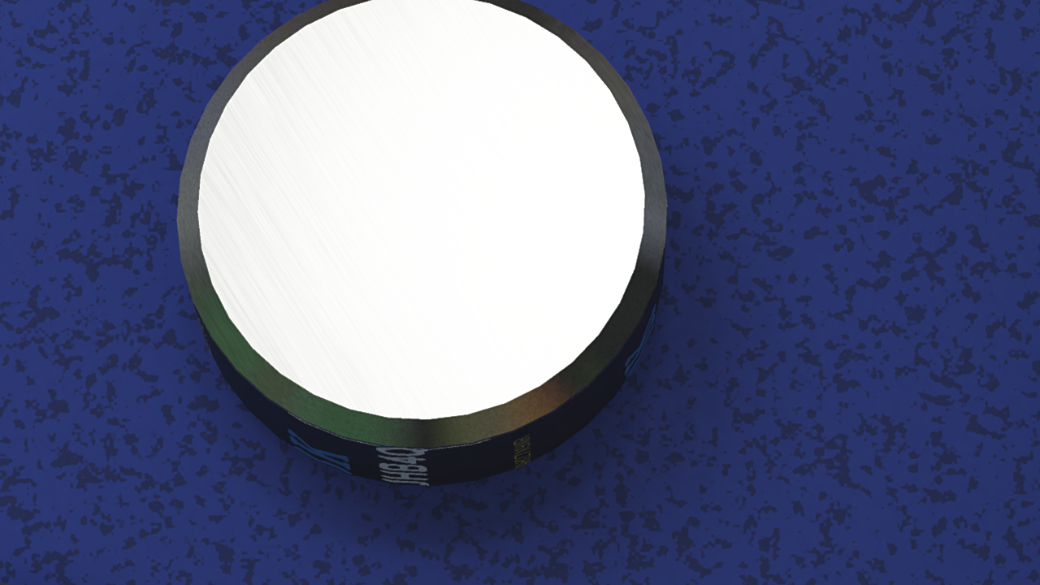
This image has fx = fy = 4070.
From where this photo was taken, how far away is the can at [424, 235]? 70.0 cm
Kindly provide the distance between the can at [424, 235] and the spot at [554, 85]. 3.5 cm
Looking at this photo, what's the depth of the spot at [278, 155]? 70.4 cm
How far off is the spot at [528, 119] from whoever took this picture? 70.6 cm
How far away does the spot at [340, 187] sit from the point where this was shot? 70.2 cm
